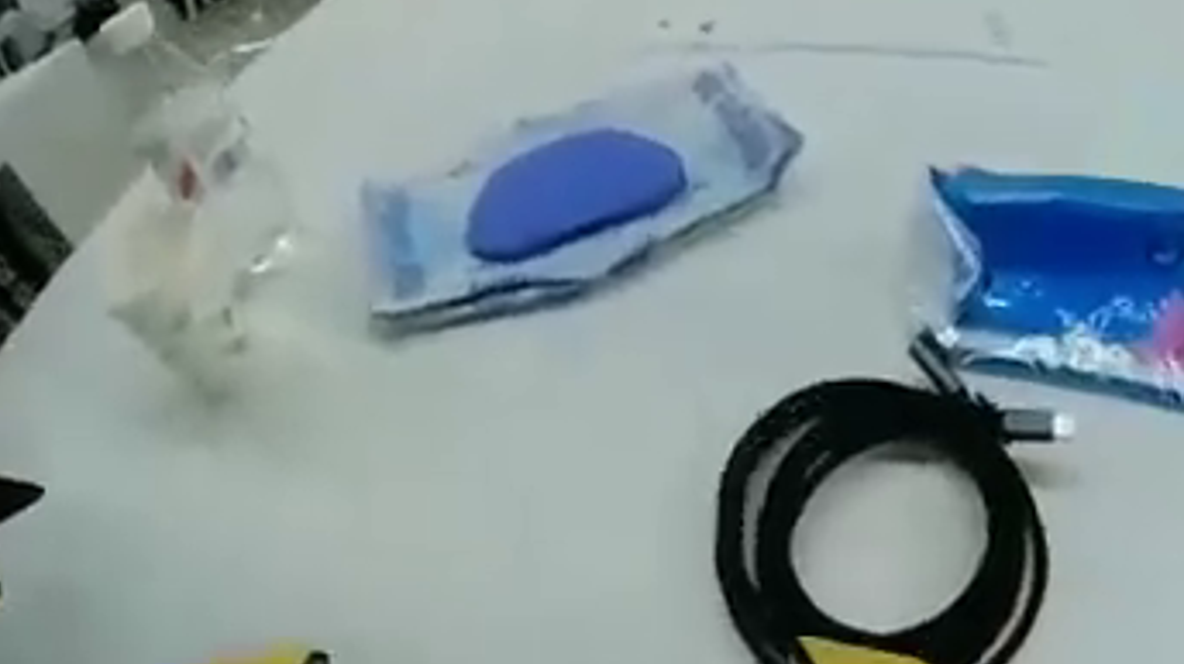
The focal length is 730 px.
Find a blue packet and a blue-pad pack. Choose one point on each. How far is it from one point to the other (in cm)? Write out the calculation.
Blue packet: at (1096, 283), depth ≈ 22.2 cm
Blue-pad pack: at (590, 187), depth ≈ 34.7 cm
Gap across the image ≈ 19.7 cm
Depth gap = 34.7 − 22.2 = 12.5 cm
Straight-line distance = √(gap across the image² + depth gap²) = √(19.7² + 12.5²) = 23.3 cm
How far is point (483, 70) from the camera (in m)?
0.497
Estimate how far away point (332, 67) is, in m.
0.602
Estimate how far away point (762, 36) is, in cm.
42.1
